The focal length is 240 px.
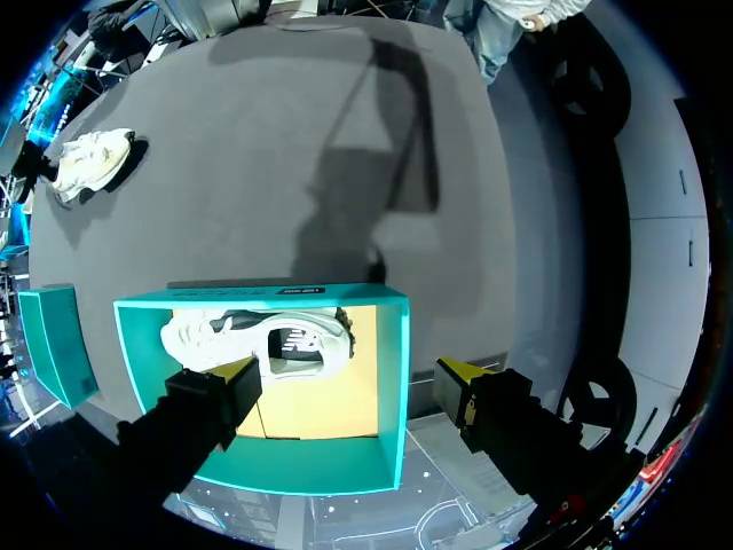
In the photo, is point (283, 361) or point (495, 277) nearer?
point (283, 361)

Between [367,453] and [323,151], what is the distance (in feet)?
1.652

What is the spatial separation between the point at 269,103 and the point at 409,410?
1.984 feet

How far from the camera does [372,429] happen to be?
379 millimetres

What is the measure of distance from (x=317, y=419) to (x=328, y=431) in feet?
0.107

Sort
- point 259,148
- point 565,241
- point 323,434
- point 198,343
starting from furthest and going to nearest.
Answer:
point 565,241, point 323,434, point 259,148, point 198,343

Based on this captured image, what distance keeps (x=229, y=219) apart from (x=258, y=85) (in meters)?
0.264

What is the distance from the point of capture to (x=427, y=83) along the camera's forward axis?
35.1 cm

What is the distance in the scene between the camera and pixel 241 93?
31.6cm

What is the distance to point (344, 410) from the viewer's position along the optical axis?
1.219 ft

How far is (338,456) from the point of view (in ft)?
1.073

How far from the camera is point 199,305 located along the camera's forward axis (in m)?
0.208

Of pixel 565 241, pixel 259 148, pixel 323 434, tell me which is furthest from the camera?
pixel 565 241

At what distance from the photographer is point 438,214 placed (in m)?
0.371

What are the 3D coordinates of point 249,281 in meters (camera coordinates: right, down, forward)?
(-0.167, 0.011, 0.346)

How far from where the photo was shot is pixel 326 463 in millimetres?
311

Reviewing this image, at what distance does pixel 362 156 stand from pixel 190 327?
0.361 metres

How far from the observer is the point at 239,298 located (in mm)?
235

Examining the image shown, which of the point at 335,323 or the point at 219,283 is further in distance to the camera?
the point at 219,283

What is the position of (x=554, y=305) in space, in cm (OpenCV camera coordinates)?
(45.1, 7.1, 41.9)

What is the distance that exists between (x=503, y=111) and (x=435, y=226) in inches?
13.50

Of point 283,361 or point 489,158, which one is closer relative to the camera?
point 283,361

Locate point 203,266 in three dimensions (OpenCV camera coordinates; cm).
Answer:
(-25.1, -1.3, 33.5)
